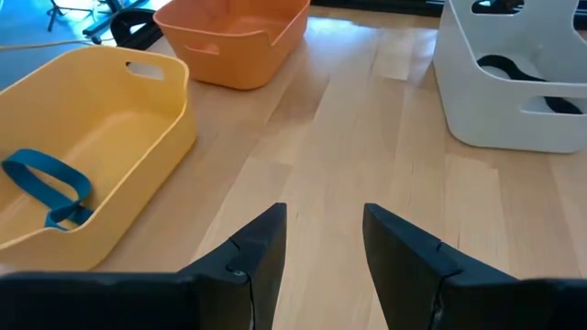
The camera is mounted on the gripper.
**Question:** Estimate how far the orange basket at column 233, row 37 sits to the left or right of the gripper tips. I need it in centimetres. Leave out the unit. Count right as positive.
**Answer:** -7.5

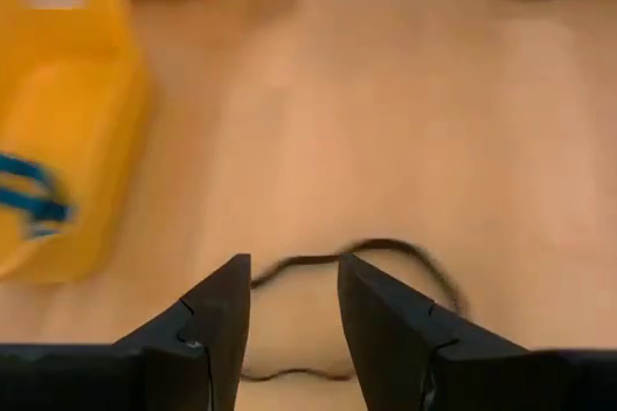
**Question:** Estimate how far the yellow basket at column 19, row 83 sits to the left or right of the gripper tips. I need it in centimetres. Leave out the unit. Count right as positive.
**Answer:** -21.3

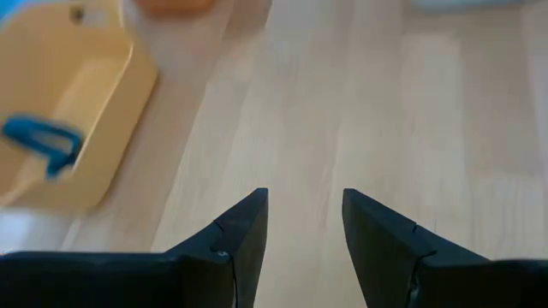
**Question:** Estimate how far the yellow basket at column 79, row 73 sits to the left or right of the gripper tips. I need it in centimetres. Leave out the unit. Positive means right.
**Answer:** -25.0

